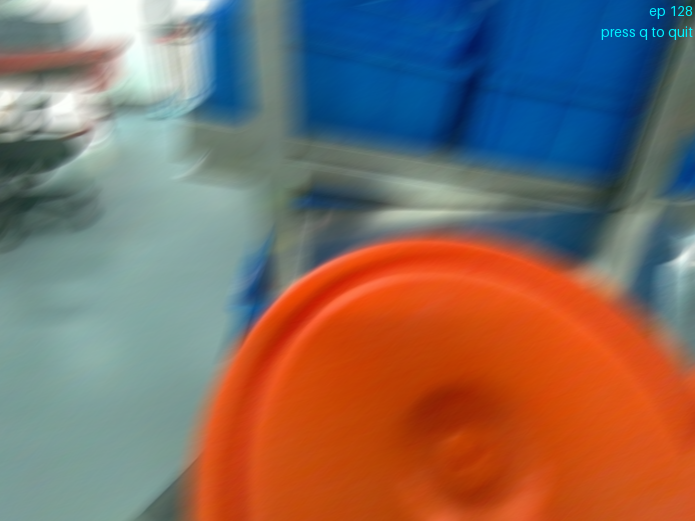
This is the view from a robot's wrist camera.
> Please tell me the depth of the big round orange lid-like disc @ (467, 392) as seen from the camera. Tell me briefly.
Roughly 8.8 cm.
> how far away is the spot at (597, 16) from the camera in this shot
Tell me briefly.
About 68.3 cm from the camera.
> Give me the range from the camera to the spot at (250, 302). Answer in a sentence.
It's about 95.0 cm away.
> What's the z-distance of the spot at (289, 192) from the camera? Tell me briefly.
Roughly 72.2 cm.
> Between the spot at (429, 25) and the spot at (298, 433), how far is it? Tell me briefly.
80.4 cm
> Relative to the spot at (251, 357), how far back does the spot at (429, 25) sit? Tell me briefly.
Just about 65.0 cm.
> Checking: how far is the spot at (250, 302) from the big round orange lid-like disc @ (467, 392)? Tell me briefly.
approx 89.9 cm
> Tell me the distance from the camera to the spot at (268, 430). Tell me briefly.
About 7.9 cm from the camera.
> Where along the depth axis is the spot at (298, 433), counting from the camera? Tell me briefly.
Roughly 8.0 cm from the viewpoint.
